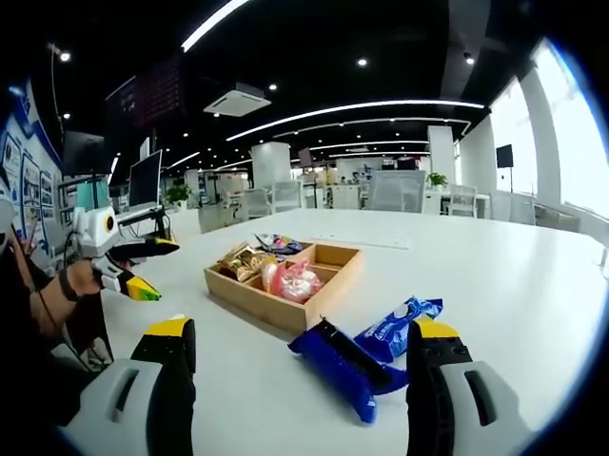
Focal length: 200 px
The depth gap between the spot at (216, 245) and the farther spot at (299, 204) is eight feet.
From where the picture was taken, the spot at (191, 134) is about fourteen feet away.
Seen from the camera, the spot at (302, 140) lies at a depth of eighteen feet.
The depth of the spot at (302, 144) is nineteen feet.
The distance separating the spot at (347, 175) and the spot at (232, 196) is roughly eleven feet.
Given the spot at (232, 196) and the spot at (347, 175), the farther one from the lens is the spot at (347, 175).
